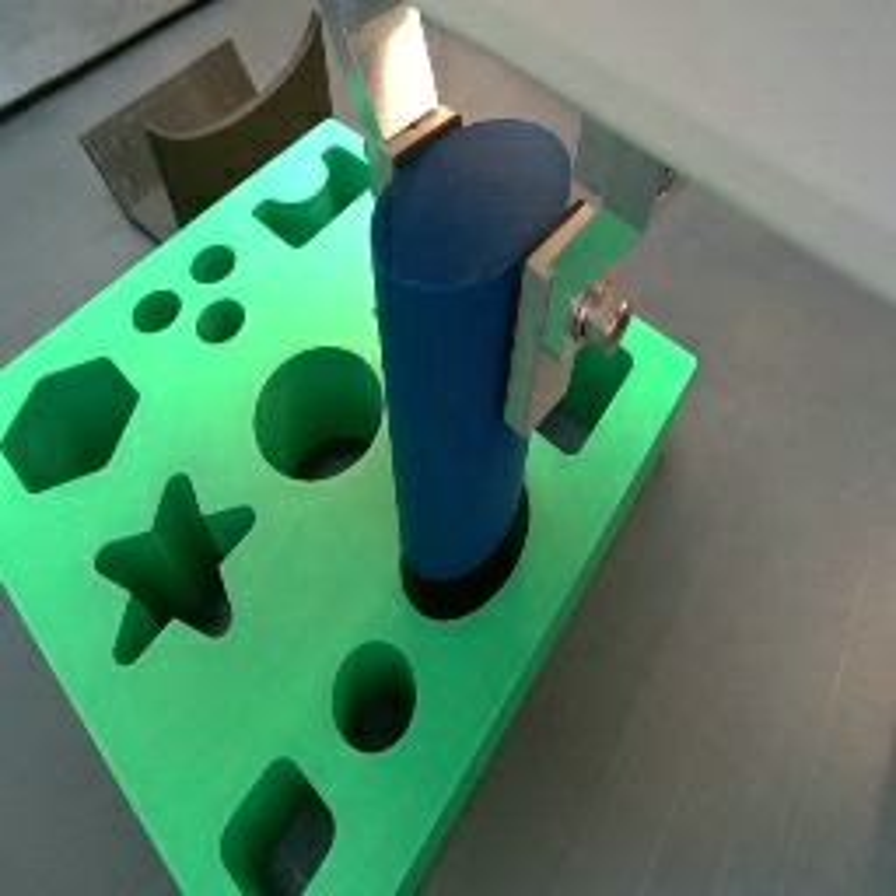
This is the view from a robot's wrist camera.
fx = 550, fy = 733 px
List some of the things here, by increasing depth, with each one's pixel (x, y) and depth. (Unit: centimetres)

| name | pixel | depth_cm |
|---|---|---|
| green shape sorter block | [201, 547] | 22.9 |
| dark curved bracket | [169, 155] | 28.2 |

